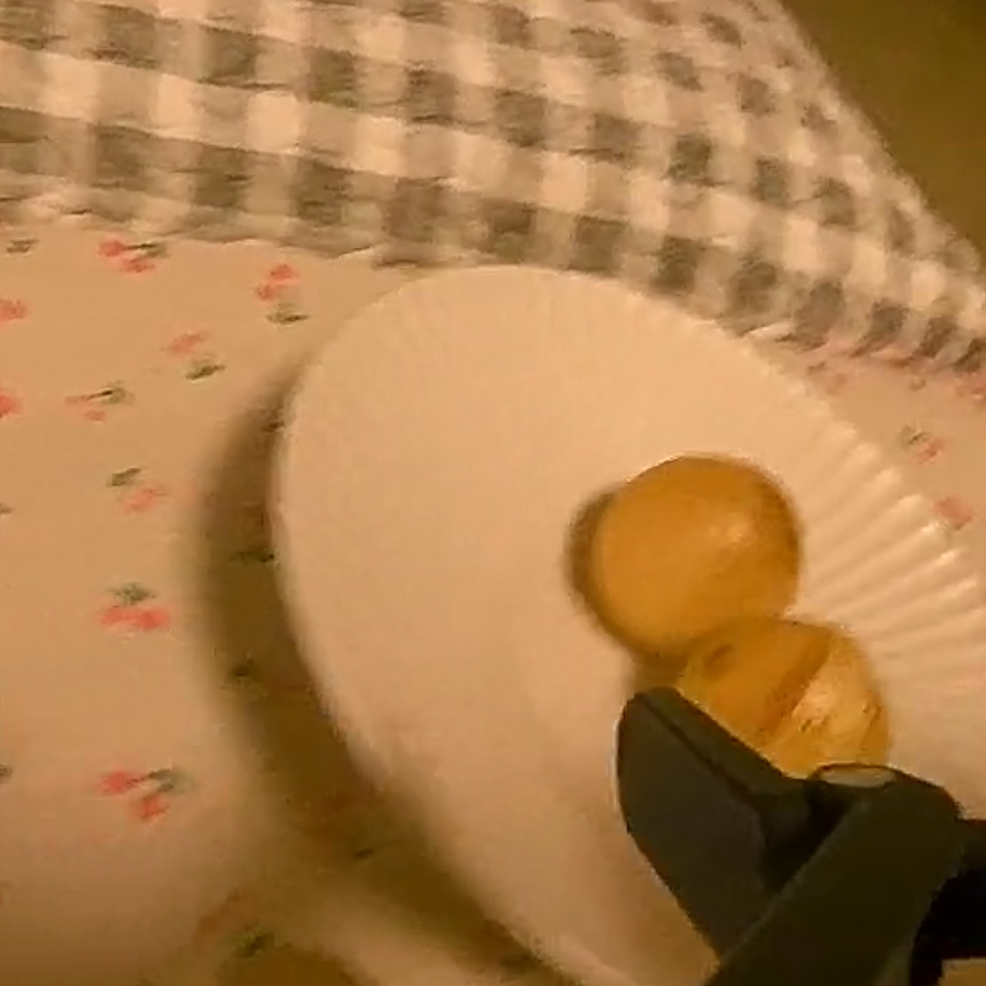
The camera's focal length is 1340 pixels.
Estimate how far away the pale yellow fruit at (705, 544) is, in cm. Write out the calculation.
Real size: about 5.3 cm
Opposite edges: (588, 598), (789, 506)
Size in pixels = sqrt((789 - 588)^2 + (598 - 506)^2) = 221 px
Distance from the camera = focal length * real size / size in pixels = 1340 * 5.3 / 221 = 32.1 cm
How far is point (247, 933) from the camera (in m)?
0.251
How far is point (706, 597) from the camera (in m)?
0.296
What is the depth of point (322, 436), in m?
0.283
